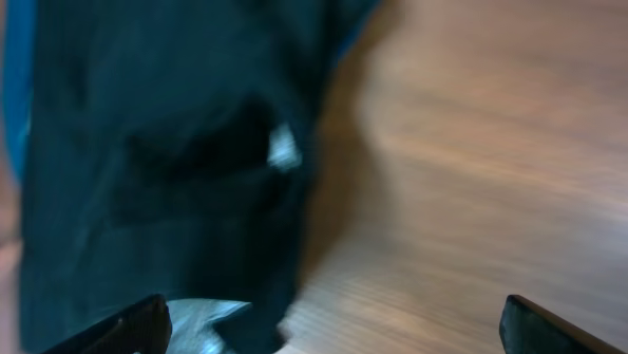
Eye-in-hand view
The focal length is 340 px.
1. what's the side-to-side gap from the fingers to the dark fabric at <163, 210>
0.143 m left
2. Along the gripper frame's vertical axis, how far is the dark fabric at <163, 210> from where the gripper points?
0.065 m down
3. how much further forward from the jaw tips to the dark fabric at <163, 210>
0.172 m
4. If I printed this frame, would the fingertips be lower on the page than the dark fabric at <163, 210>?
yes
